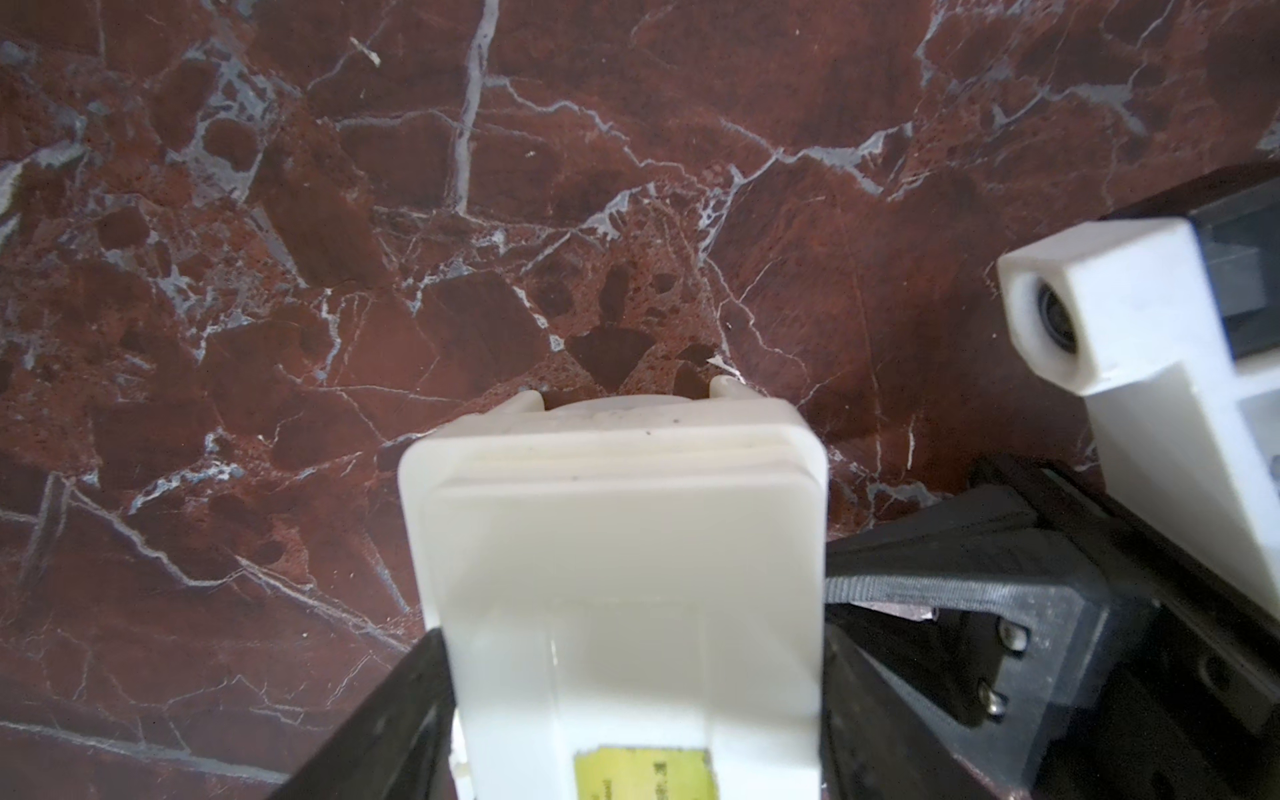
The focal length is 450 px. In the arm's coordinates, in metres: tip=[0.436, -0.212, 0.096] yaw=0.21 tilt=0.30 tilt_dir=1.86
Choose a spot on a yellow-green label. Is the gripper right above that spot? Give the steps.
Yellow-green label: pixel (620, 773)
Spot straight below the gripper: (638, 651)
Gap right in the image ≈ -0.003 m
Gap up in the image ≈ -0.012 m
Image right, in the arm's axes = (cos(yaw), sin(yaw)) = (cos(0.21), sin(0.21)) = (0.978, 0.208)
Image up, in the arm's axes = (-sin(yaw), cos(yaw)) = (-0.208, 0.978)
Move = gap right × image right + gap up × image up = -0.003 × (0.978, 0.208) + (-0.012) × (-0.208, 0.978) = (0.000, -0.012) m
Target = tip + move = (0.436, -0.212) + (0.000, -0.012) = (0.436, -0.224) m
Distance to move = √(0.000² + (-0.012)²) = 0.012 m
Lined up (within 0.02 m)? 0.012 < 0.02, so yes
